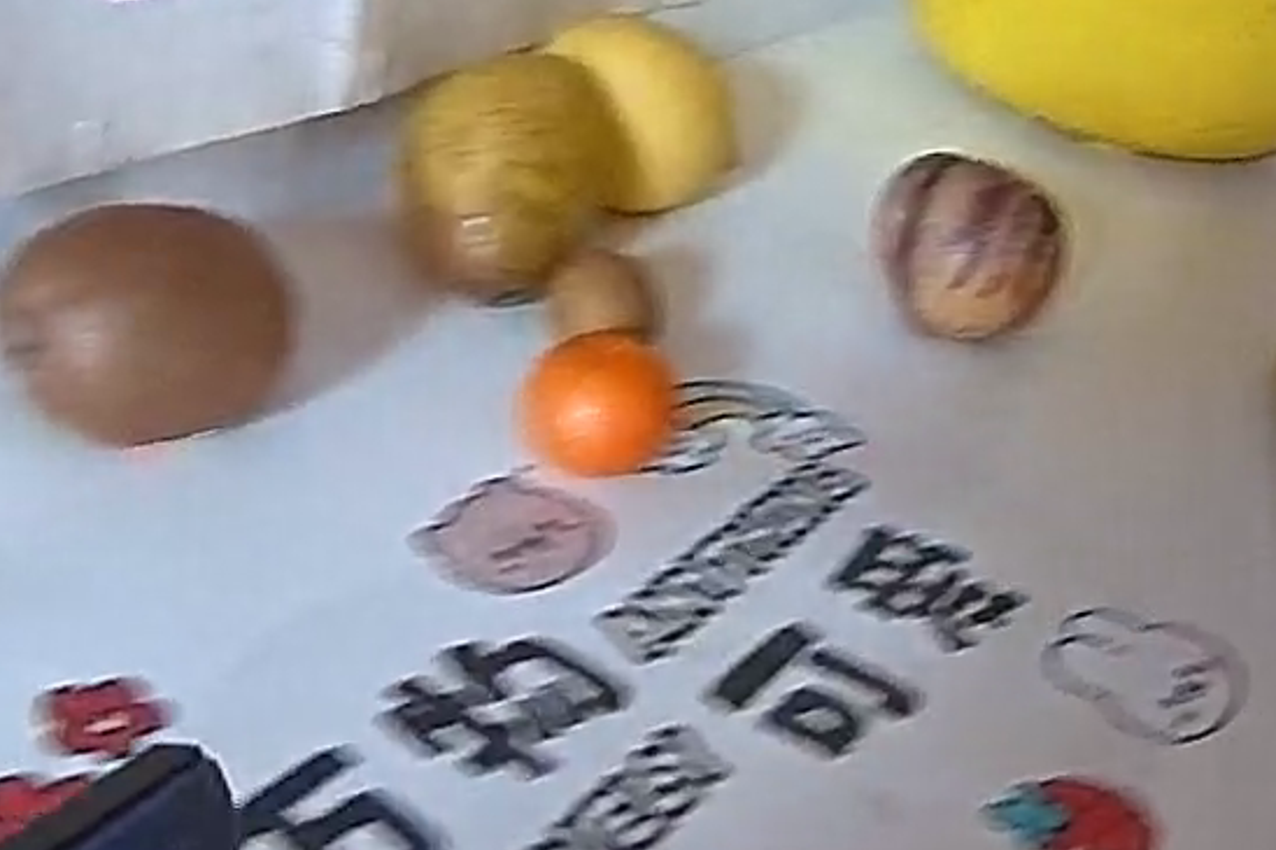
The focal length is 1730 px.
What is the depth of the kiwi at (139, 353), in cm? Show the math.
Actual size ≈ 4.8 cm
Endpoints: (139, 206), (139, 445)
Apparent size = 445 - 206 = 239 px
Distance = focal length * actual size / apparent size = 1730 * 4.8 / 239 = 34.7 cm
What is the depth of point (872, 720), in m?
0.315
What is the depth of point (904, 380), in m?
0.432
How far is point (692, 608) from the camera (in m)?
0.335
